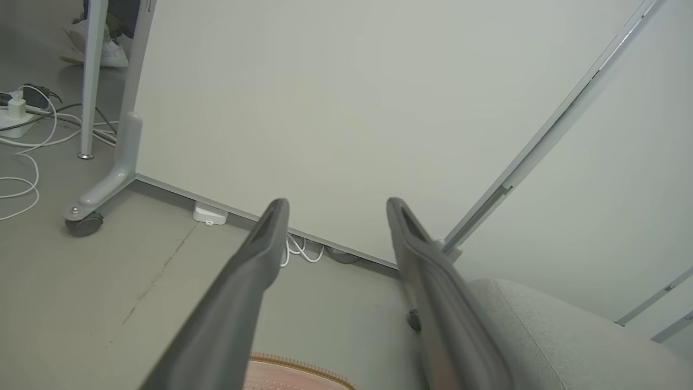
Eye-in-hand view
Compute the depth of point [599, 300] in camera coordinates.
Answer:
113.4 centimetres
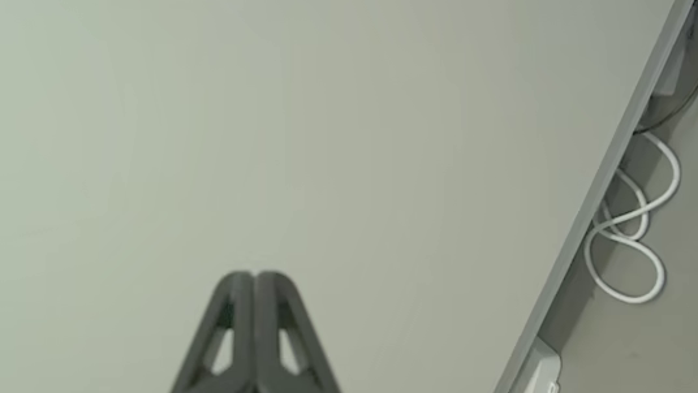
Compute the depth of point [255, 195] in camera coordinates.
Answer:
75.3 centimetres
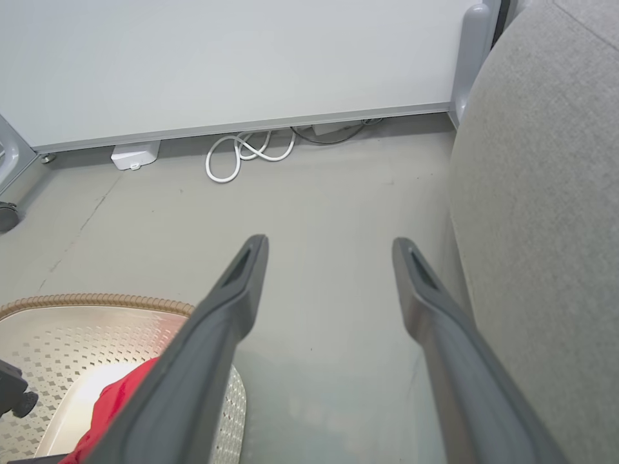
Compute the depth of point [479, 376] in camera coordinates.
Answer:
5.9 centimetres
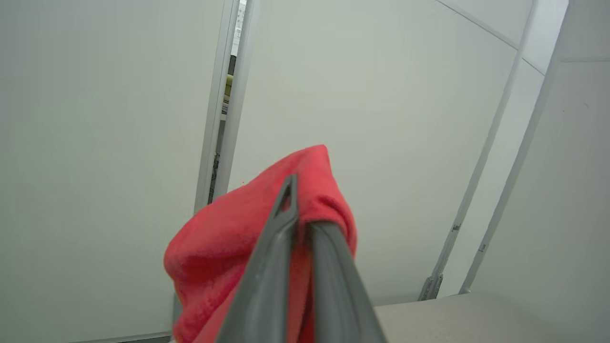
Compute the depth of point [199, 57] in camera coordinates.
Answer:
52.3 centimetres
